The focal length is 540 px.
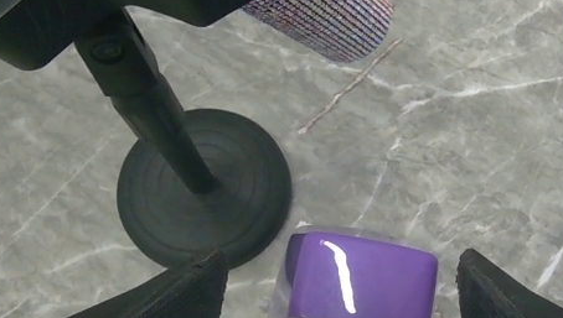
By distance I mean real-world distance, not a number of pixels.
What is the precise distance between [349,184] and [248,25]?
14.3 centimetres

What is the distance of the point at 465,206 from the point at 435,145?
0.047m

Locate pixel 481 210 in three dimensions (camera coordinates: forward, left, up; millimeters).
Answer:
(343, -134, -35)

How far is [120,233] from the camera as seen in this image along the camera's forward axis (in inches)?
14.17

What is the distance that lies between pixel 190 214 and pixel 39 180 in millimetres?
109

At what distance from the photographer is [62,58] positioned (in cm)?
41.0

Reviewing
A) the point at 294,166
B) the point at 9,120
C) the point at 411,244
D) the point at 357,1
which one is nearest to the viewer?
the point at 357,1

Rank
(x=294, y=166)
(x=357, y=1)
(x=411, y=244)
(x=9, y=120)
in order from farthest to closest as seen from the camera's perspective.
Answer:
(x=9, y=120) → (x=294, y=166) → (x=411, y=244) → (x=357, y=1)

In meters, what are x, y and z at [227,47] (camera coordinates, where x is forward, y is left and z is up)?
(0.403, 0.037, 0.080)

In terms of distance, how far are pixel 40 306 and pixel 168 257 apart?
3.28 inches

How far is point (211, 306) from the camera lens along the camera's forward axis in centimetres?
13.8

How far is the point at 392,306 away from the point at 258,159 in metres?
0.222

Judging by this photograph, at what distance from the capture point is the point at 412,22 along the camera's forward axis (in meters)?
0.399

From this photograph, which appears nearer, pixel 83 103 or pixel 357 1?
pixel 357 1

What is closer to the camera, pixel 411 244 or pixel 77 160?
pixel 411 244

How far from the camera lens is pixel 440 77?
0.381 meters

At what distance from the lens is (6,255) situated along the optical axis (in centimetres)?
36.1

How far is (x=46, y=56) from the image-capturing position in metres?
0.174

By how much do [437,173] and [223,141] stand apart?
143 mm

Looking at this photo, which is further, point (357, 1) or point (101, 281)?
point (101, 281)

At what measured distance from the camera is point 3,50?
0.540 ft

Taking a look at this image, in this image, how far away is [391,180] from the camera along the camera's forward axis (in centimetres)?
35.7

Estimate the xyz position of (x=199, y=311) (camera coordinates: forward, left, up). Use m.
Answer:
(0.128, 0.019, -0.036)
